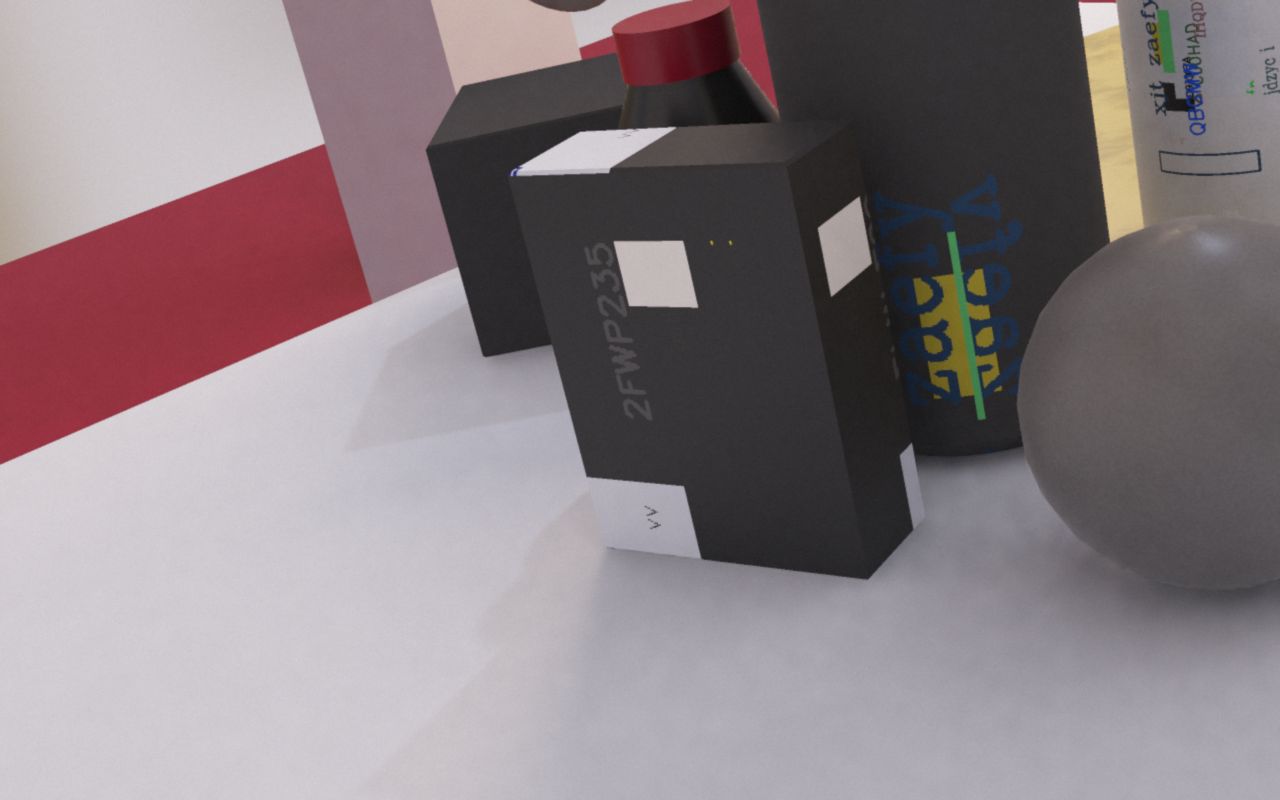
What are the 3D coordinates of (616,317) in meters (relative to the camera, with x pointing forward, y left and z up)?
(0.392, 0.005, 0.018)

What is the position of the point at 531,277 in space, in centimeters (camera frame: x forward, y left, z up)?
(55.3, 3.3, 3.8)

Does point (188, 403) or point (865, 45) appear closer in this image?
point (865, 45)

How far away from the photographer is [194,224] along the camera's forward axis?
473.8cm

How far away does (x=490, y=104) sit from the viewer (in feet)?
1.879

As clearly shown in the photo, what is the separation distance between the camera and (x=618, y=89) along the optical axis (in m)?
0.551

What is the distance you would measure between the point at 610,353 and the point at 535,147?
15.5 cm

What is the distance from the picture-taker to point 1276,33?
17.34 inches

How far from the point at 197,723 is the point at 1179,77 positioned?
284mm

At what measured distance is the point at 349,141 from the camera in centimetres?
188.7

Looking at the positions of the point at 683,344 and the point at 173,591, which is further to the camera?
the point at 173,591

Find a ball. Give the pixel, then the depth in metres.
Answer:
[1165, 402], 0.315 metres

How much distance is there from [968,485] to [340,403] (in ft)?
0.728

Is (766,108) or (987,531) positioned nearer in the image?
(987,531)

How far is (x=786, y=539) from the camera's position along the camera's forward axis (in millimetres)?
393

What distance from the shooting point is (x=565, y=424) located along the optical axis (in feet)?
1.649

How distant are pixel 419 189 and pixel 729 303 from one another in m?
1.462

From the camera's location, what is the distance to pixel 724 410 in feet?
1.268
